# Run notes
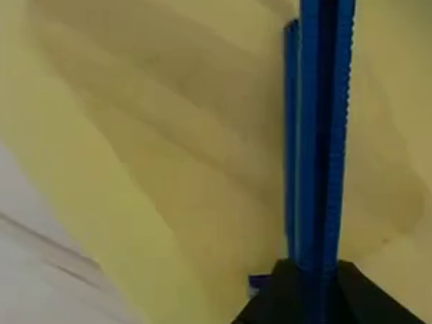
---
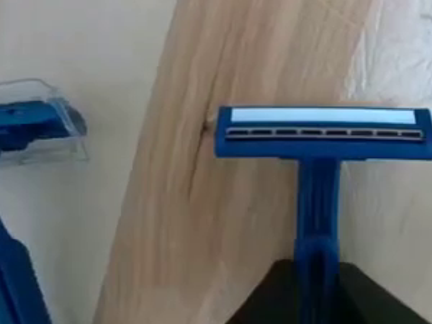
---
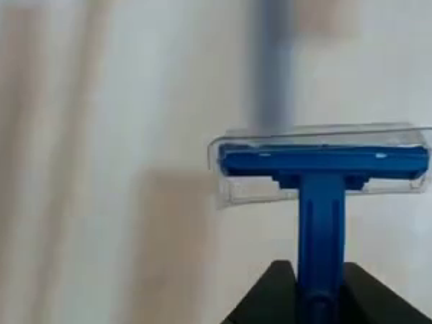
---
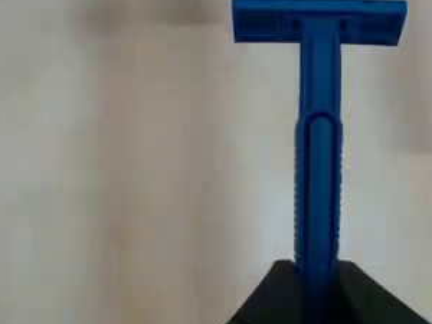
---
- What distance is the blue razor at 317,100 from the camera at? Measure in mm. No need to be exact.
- It's roughly 96 mm from the lens.
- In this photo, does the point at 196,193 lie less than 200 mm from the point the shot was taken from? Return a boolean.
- False
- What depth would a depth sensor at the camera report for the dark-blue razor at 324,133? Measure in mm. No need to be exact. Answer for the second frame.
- 83 mm, roughly.
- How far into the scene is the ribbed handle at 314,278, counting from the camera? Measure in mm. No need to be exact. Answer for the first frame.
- I'd say 93 mm.
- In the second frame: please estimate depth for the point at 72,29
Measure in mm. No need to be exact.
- Its depth is about 88 mm.
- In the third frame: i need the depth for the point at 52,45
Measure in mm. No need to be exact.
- I'd estimate 247 mm.
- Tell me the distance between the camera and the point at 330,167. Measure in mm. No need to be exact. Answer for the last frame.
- Its depth is about 94 mm.
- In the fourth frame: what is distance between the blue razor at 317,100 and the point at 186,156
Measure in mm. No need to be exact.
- Estimated: 164 mm.
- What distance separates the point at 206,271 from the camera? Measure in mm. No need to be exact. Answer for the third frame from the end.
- Around 96 mm.
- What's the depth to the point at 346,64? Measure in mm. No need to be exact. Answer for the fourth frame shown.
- About 272 mm.
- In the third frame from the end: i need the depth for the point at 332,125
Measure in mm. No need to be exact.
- It's 84 mm away.
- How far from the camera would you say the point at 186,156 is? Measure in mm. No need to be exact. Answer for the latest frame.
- About 256 mm.
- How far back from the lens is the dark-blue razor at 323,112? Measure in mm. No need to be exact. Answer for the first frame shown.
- The depth is 84 mm.
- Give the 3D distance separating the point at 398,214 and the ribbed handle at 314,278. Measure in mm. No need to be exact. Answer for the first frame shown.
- About 136 mm apart.
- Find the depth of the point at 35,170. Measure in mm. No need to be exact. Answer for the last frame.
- Roughly 251 mm from the viewpoint.
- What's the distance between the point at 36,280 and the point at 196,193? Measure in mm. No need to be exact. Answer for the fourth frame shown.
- About 89 mm apart.
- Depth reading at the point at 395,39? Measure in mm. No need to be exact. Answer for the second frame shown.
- 80 mm or so.
